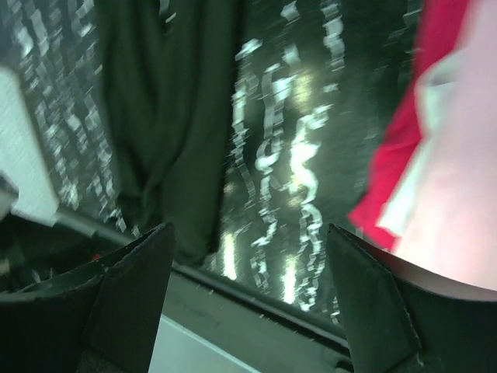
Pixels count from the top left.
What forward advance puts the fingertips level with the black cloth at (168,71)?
About 22.5 cm

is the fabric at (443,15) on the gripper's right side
Yes

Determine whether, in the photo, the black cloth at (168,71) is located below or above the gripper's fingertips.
Above

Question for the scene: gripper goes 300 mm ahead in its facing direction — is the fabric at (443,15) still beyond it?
No

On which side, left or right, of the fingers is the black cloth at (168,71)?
Left

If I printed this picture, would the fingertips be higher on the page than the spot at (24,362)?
Yes

